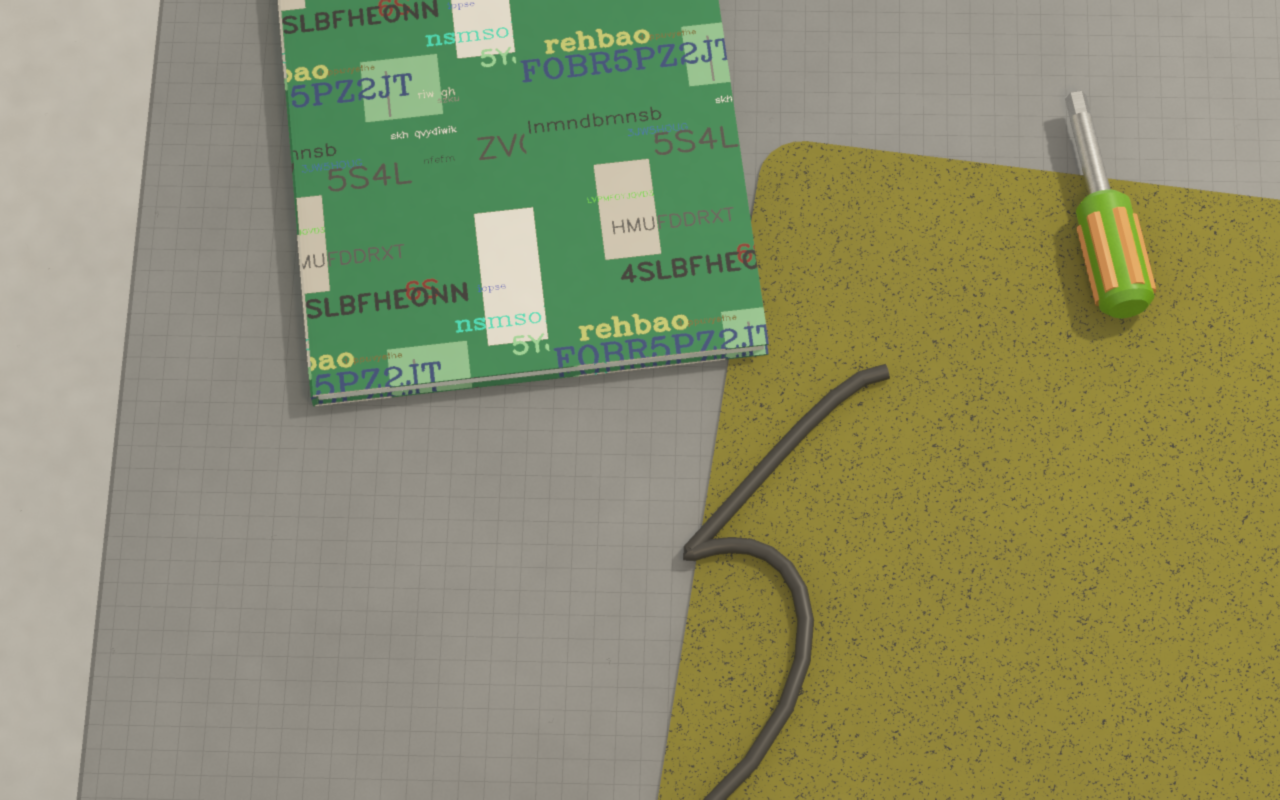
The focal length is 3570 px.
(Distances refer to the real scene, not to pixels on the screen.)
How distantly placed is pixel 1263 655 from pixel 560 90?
34.4cm

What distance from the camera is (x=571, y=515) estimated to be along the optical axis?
1308mm

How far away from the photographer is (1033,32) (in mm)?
1392

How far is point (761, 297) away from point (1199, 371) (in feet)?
0.54

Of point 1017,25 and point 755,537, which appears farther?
point 1017,25

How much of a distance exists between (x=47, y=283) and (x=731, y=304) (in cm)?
105.9

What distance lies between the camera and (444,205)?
1353 millimetres

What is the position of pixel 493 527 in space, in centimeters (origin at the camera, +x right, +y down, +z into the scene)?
(-5.4, 4.7, 130.6)

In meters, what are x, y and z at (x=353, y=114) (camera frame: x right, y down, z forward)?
(-0.110, -0.110, 1.371)

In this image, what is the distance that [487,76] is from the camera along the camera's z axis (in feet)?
4.52

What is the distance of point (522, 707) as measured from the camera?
1.28 m

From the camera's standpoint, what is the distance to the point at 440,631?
1.29 m

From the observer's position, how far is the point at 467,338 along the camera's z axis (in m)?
1.33

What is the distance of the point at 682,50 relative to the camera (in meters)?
1.38

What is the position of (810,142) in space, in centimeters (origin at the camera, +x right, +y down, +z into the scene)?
(6.6, -9.9, 137.2)

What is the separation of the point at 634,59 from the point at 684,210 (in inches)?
2.73

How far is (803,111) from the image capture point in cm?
137.9

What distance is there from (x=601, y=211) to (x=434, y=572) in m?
0.16

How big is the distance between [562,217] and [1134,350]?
0.22 metres
